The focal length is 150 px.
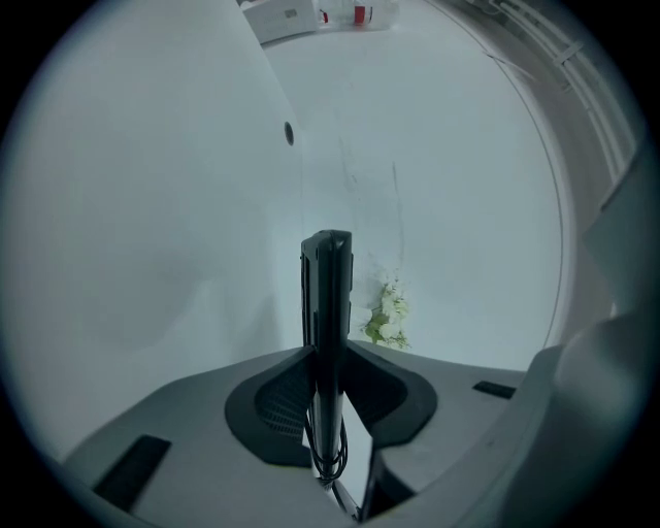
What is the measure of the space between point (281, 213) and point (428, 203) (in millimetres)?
468

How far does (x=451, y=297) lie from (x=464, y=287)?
0.068 metres

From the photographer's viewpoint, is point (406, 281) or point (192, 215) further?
point (406, 281)

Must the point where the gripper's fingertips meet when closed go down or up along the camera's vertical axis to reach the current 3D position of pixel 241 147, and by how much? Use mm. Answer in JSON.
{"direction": "up", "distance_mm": 236}

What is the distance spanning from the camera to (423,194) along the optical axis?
1.491 ft

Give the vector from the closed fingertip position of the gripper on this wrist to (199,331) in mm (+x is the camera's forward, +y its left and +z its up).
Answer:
(21, 148, -19)

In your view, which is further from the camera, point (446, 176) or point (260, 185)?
point (446, 176)

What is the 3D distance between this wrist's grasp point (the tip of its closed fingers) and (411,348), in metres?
0.565

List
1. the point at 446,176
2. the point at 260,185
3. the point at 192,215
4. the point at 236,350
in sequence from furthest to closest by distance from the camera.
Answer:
1. the point at 446,176
2. the point at 260,185
3. the point at 236,350
4. the point at 192,215

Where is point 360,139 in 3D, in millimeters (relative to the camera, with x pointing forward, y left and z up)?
(456, -107, 439)

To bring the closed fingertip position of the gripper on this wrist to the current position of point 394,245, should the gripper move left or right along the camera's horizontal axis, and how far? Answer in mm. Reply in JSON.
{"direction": "right", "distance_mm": 201}

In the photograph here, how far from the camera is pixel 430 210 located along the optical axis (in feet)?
1.500

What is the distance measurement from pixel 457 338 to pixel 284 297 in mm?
675

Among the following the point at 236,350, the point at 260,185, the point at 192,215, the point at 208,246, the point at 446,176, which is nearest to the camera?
the point at 192,215

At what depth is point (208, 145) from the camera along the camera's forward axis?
131 mm

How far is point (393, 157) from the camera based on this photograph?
17.78 inches

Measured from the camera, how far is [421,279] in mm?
483

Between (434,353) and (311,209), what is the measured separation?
0.718 metres

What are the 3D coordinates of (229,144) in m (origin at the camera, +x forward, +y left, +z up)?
(0.164, 0.142, 0.169)

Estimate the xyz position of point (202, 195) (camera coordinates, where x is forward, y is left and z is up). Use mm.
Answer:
(138, 143, 78)

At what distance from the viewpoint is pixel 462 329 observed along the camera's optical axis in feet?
1.588

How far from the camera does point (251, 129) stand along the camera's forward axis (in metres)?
0.204

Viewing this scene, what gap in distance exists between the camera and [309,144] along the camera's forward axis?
47.6 centimetres

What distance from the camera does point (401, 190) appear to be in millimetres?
461

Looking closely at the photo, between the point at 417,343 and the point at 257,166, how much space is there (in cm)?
71.6

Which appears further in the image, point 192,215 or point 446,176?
point 446,176

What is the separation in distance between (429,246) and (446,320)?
287 mm
